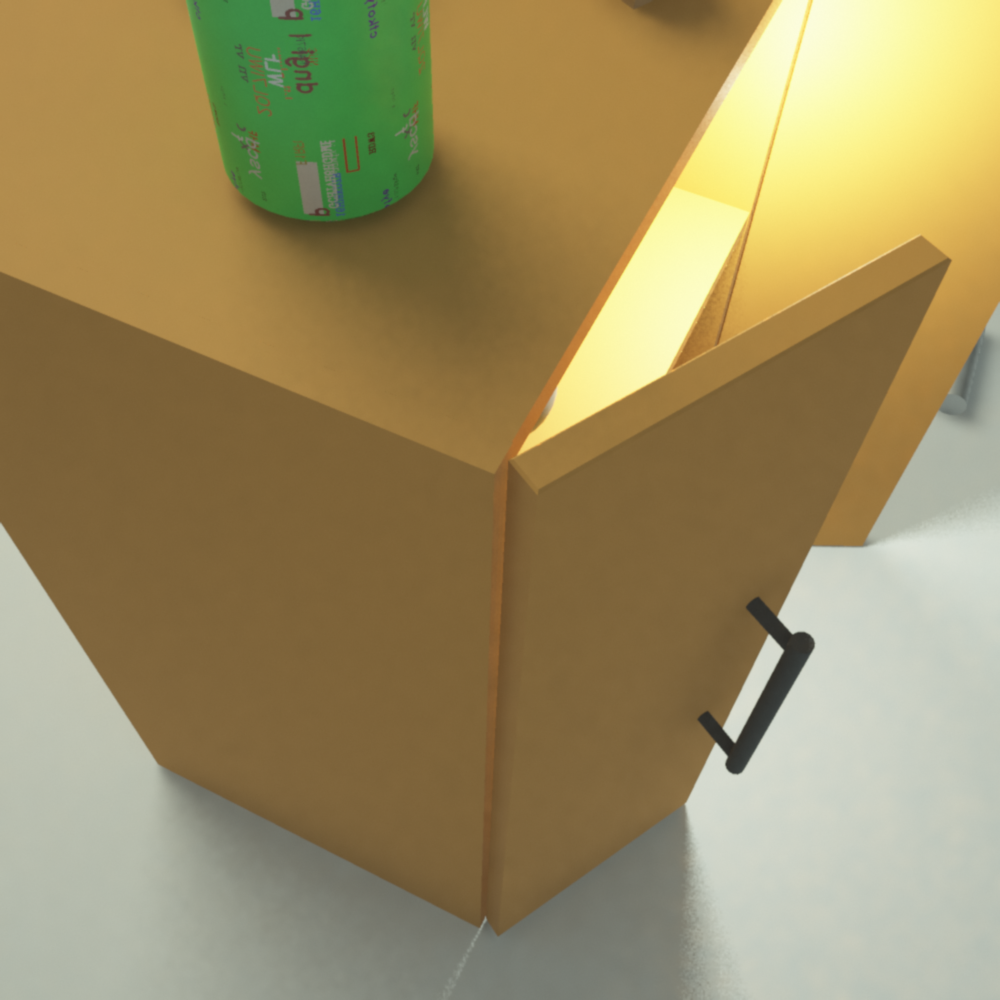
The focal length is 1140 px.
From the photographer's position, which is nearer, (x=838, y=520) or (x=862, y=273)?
(x=862, y=273)

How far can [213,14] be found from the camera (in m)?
0.303

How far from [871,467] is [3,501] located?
588mm

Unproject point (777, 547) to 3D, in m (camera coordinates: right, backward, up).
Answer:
(0.117, -0.478, -0.020)

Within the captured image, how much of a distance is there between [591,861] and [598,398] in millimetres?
354

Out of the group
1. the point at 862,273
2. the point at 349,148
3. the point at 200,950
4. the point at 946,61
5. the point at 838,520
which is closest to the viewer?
the point at 349,148

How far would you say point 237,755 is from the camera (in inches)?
27.06

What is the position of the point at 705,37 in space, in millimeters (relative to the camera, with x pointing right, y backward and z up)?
(76, -420, 170)

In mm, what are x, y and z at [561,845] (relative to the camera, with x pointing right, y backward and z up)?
(36, -660, -200)

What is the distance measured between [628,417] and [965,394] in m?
0.760

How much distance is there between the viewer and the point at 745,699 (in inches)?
33.51

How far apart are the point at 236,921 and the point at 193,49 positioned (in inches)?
22.27

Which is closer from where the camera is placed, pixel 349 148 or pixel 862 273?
pixel 349 148

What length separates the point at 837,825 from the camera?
80.1 centimetres

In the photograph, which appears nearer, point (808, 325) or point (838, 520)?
point (808, 325)

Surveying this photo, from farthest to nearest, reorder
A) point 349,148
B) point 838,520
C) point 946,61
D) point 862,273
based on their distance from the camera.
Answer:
point 838,520 > point 946,61 > point 862,273 > point 349,148

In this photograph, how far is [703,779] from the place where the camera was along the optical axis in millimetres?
817

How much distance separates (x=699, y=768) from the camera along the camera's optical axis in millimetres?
739

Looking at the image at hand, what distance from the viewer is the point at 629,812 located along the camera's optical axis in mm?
708

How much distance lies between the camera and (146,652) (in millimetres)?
602

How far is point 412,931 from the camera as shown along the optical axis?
0.755 meters

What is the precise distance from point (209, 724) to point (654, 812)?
299 mm

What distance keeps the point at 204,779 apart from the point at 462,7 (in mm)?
552
